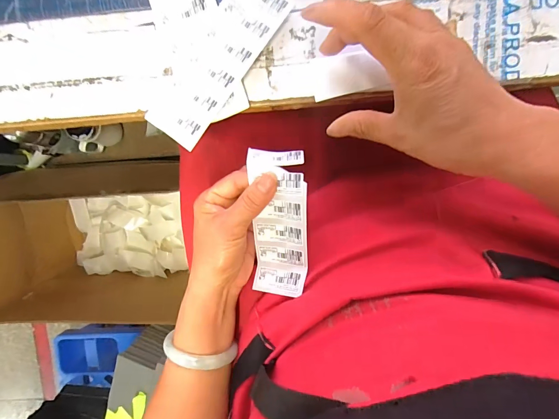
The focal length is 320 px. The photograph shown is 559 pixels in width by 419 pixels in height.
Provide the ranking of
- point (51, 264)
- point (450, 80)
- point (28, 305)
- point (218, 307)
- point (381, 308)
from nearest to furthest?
point (450, 80) < point (381, 308) < point (218, 307) < point (28, 305) < point (51, 264)

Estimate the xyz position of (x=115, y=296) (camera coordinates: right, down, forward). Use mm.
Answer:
(-534, 283, 1030)

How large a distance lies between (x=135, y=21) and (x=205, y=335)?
0.294 meters

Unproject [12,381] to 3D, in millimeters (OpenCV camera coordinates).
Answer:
(-1018, 658, 1204)

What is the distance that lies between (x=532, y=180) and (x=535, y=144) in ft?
0.077

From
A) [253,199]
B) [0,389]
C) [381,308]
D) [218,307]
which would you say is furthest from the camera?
[0,389]

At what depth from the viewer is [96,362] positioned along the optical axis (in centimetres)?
100.8

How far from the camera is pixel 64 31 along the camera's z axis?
291 millimetres

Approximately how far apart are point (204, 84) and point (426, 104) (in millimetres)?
185

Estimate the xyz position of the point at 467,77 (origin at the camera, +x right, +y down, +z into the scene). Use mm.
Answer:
(113, -80, 190)

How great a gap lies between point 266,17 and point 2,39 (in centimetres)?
24.7

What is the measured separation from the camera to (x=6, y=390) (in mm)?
1216

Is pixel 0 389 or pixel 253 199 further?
pixel 0 389

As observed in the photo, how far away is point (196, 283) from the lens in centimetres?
28.0

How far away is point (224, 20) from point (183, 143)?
11.2 cm

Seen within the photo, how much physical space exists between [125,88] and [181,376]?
0.877 ft

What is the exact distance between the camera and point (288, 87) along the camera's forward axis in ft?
0.934

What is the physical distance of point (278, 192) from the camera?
0.270 meters

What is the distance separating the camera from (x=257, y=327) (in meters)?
0.293

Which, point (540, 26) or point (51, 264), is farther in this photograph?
point (51, 264)

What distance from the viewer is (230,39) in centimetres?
27.5

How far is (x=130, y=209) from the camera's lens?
3.361 feet

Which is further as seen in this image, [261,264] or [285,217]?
[261,264]
